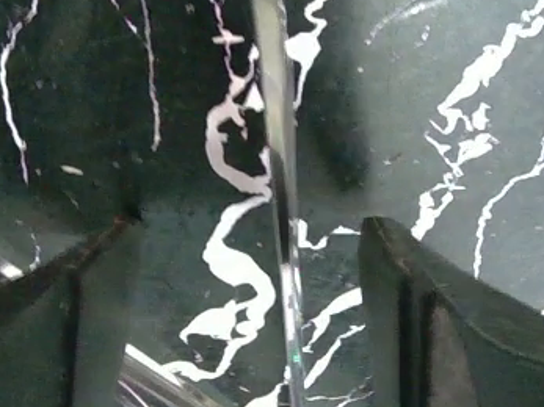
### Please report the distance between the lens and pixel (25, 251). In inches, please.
About 6.1 inches.

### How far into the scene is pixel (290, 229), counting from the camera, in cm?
16.1 centimetres or so.

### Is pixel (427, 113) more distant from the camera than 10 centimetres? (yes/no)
yes

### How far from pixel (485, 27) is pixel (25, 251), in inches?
Estimated: 4.7 inches.

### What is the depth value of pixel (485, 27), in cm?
I'd estimate 12.2 centimetres.

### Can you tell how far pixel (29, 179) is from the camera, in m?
I'd estimate 0.137 metres.

